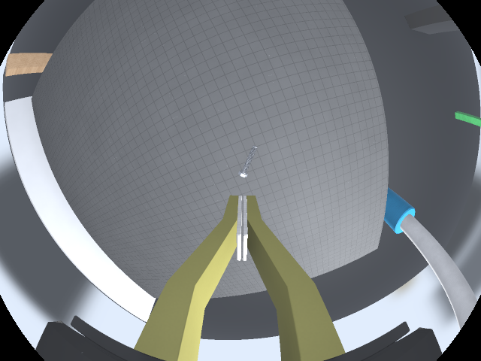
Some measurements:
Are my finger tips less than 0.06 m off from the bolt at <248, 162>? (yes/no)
no
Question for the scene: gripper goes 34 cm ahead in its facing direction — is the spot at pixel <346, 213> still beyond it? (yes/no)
no
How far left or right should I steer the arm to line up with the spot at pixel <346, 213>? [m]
Around 0.221 m to the right.
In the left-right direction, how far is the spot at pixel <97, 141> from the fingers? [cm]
29.7 cm to the left, more or less.
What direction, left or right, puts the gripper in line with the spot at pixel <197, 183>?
Left, no doubt.
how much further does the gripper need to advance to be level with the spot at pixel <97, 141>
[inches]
5.8 in ahead.
